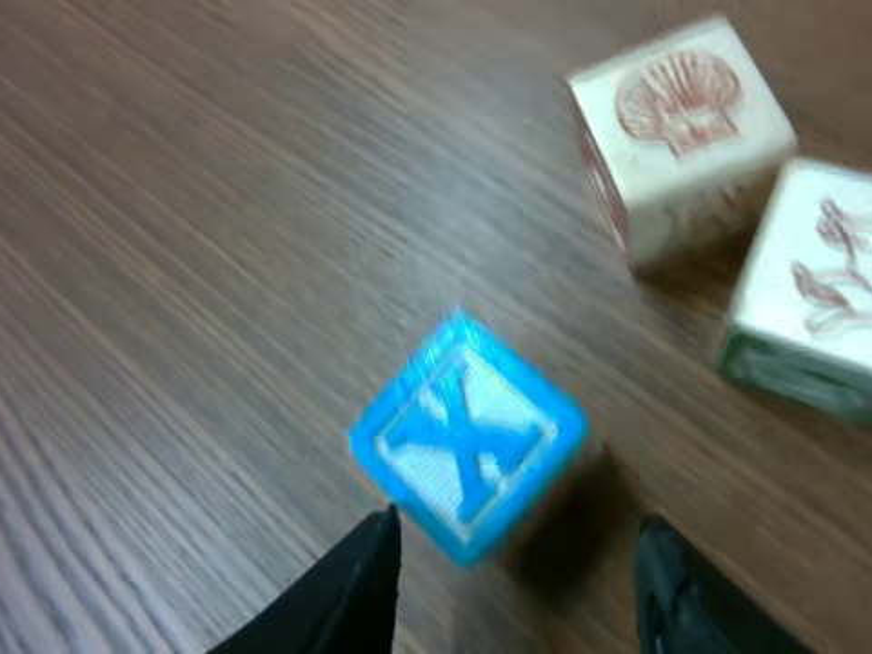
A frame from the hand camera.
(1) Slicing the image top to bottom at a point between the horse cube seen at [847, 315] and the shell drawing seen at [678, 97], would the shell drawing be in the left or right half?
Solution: left
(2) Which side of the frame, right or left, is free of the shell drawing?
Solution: left
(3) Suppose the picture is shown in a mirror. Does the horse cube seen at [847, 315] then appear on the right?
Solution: no
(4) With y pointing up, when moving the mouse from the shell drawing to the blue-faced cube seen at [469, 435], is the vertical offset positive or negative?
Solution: negative
